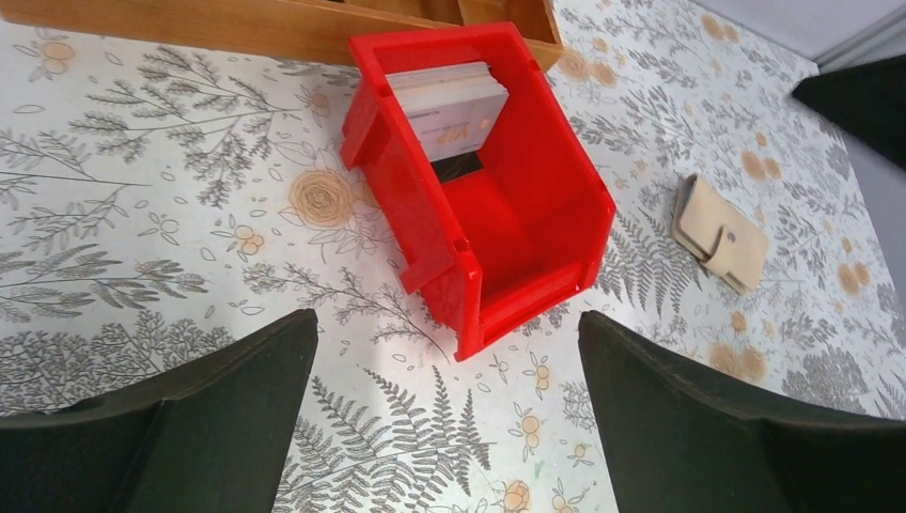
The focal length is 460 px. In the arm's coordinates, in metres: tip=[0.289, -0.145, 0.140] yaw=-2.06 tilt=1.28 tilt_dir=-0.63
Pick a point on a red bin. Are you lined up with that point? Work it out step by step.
Red bin: at (501, 230)
Spot straight below the gripper: (350, 371)
Gap right in the image ~ 0.101 m
Gap up in the image ~ 0.107 m
Image right, in the arm's axes = (cos(yaw), sin(yaw)) = (cos(-2.06), sin(-2.06)) = (-0.470, -0.883)
Image up, in the arm's axes = (-sin(yaw), cos(yaw)) = (0.883, -0.470)
Move = gap right * image right + gap up * image up = 0.101 * (-0.470, -0.883) + 0.107 * (0.883, -0.470) = (0.047, -0.139) m
Goal = tip + move = (0.289, -0.145) + (0.047, -0.139) = (0.336, -0.284) m
Length of the move = sqrt(0.047**2 + (-0.139)**2) = 0.147 m
Lined up (within 0.02 m)? 0.147 >= 0.02, so no
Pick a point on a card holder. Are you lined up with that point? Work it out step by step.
Card holder: at (715, 232)
Spot straight below the gripper: (350, 371)
Gap right in the image ~ 0.325 m
Gap up in the image ~ 0.143 m
Image right, in the arm's axes = (cos(yaw), sin(yaw)) = (cos(-2.06), sin(-2.06)) = (-0.470, -0.883)
Image up, in the arm's axes = (-sin(yaw), cos(yaw)) = (0.883, -0.470)
Move = gap right * image right + gap up * image up = 0.325 * (-0.470, -0.883) + 0.143 * (0.883, -0.470) = (-0.026, -0.354) m
Goal = tip + move = (0.289, -0.145) + (-0.026, -0.354) = (0.263, -0.499) m
Length of the move = sqrt((-0.026)**2 + (-0.354)**2) = 0.355 m
Lined up (within 0.02 m)? 0.355 >= 0.02, so no
